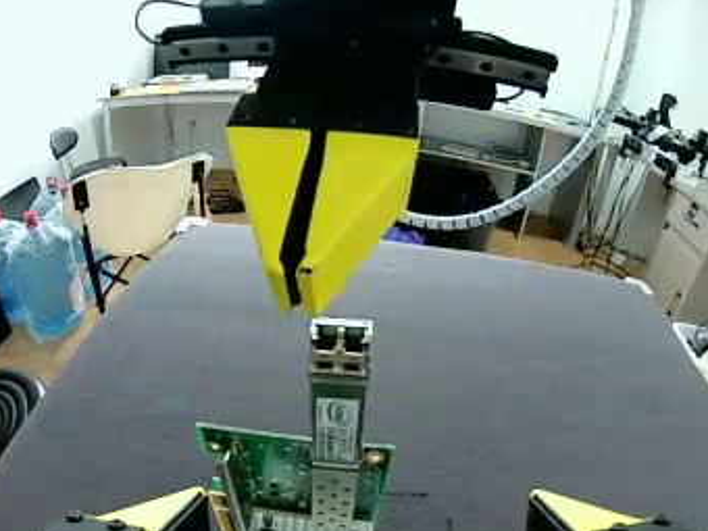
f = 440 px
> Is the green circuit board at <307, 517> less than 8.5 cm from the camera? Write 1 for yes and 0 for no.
0
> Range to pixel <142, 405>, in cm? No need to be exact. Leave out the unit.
31
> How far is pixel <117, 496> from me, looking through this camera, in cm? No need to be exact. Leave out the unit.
24
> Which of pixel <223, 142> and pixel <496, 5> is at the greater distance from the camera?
pixel <223, 142>
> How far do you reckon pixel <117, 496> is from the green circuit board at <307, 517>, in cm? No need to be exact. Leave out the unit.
18
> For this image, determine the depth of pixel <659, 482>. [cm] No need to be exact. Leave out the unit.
27
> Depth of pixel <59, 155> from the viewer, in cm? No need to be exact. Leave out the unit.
179
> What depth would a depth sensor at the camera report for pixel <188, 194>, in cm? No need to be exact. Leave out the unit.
134
